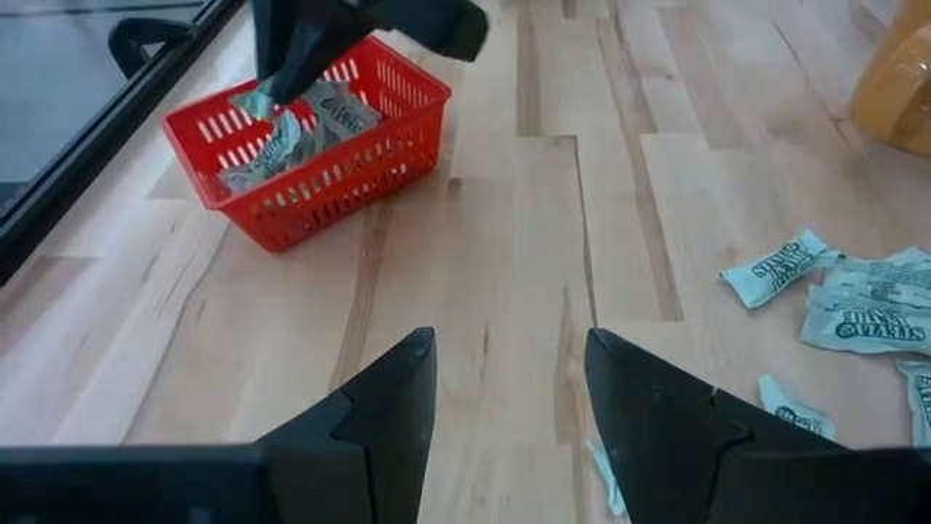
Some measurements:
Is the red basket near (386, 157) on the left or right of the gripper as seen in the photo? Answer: left
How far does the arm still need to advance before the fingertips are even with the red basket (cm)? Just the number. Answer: 19.3
